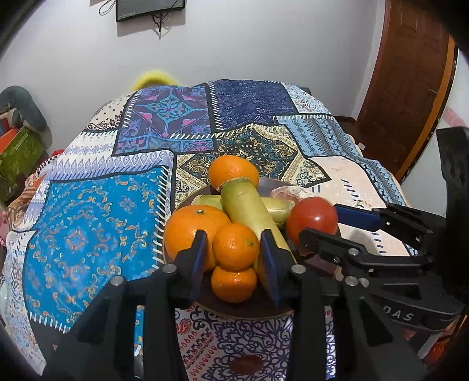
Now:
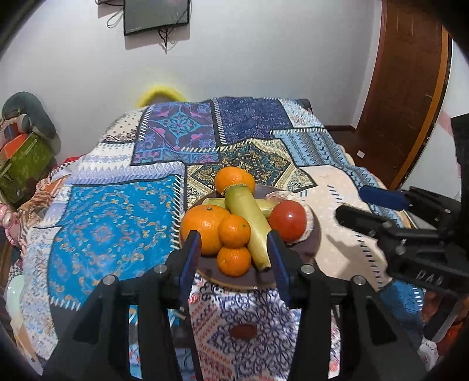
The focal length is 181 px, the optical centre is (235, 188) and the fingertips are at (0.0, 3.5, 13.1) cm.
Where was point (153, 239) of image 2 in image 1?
[131, 248]
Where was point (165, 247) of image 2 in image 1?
[146, 259]
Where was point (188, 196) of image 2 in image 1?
[177, 192]
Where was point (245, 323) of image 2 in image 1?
[248, 353]
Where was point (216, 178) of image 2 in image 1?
[211, 169]
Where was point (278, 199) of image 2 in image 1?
[288, 197]
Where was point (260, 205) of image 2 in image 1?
[267, 204]
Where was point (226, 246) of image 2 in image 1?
[223, 266]
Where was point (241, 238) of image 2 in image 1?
[246, 259]
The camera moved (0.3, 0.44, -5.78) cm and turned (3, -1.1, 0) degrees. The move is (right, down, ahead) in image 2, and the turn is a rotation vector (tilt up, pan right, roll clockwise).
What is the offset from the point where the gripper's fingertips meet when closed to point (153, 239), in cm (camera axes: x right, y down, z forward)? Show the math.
Match in image 1: (131, 248)
Lens distortion: too large to triangulate
Estimated depth ≈ 21.9 cm
Right of the camera ≈ -11.0 cm
Down from the camera ≈ 6.8 cm
From the fingertips = (right, down, depth) − fingertips = (-11.0, 6.8, 21.9) − (0.0, 3.5, 13.1) = (-11.0, 3.3, 8.8) cm
Would closing now pinch that exact spot? no
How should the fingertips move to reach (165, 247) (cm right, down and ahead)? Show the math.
Match in image 1: (146, 259)
Lens distortion: too large to triangulate
Estimated depth ≈ 21.2 cm
Right of the camera ≈ -9.0 cm
Down from the camera ≈ 7.6 cm
From the fingertips = (right, down, depth) − fingertips = (-9.0, 7.6, 21.2) − (0.0, 3.5, 13.1) = (-9.0, 4.1, 8.1) cm
Would closing now pinch that exact spot? no
